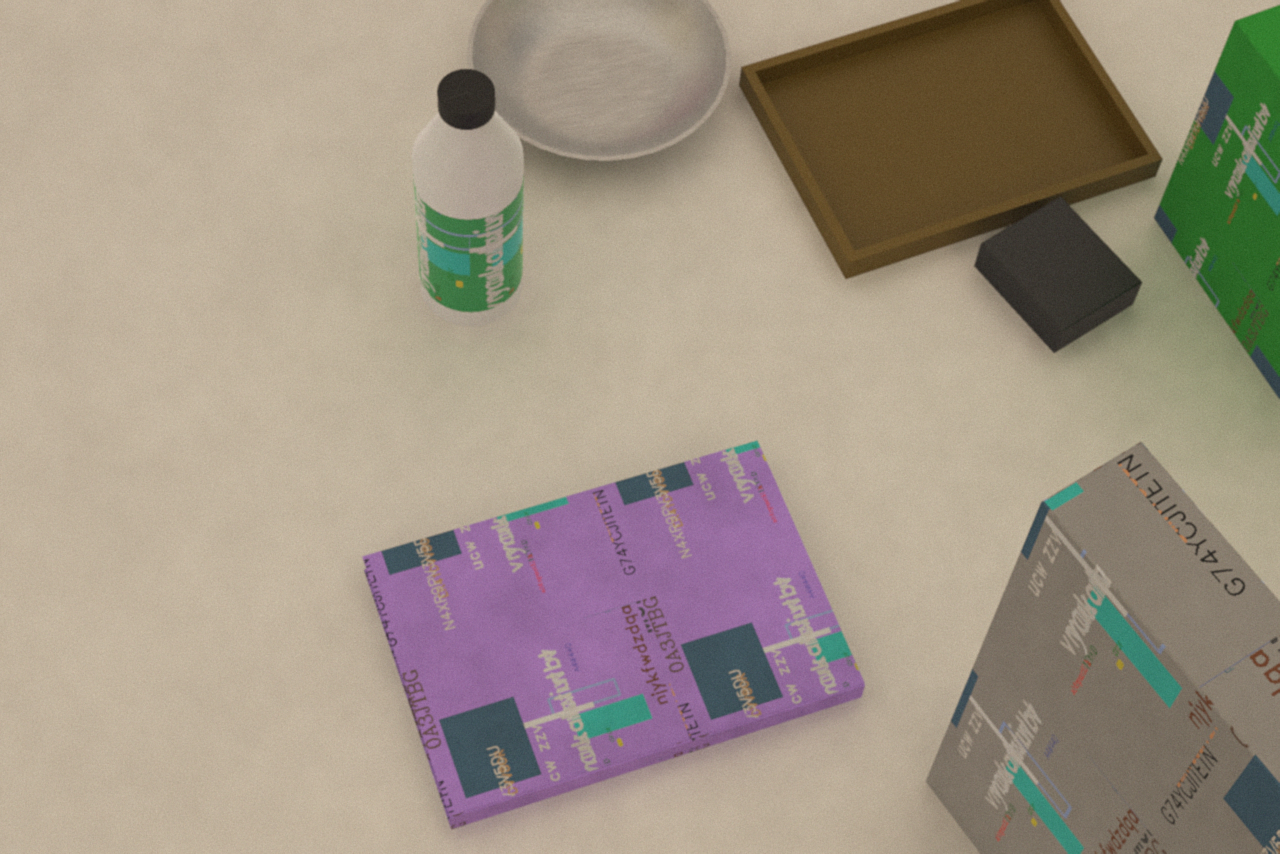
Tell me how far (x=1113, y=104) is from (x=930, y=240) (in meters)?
0.158

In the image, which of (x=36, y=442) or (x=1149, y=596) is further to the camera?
(x=36, y=442)

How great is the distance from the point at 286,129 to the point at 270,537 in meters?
0.278

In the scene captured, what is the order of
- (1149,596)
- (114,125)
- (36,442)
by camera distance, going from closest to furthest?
(1149,596)
(36,442)
(114,125)

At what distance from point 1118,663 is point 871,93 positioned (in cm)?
57.1

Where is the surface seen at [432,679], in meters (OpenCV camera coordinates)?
(-0.108, 0.131, 1.207)

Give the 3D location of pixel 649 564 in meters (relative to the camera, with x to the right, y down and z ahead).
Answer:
(0.005, 0.074, 1.247)

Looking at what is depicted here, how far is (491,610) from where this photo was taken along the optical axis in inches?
48.38

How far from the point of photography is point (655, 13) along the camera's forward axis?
1.446 meters

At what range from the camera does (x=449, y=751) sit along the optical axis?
1.188 m

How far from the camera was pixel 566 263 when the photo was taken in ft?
4.472

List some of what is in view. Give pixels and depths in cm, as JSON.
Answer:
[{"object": "bottle", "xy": [469, 204], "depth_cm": 123.4}, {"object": "bowl", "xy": [602, 71], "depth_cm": 143.1}]

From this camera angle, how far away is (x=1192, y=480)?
4.294ft

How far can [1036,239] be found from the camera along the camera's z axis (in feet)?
4.452

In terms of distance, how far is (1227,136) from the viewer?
129.0cm

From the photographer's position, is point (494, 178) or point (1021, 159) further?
point (1021, 159)

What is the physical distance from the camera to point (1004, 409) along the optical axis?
1327mm

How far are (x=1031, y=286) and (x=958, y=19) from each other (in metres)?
0.215
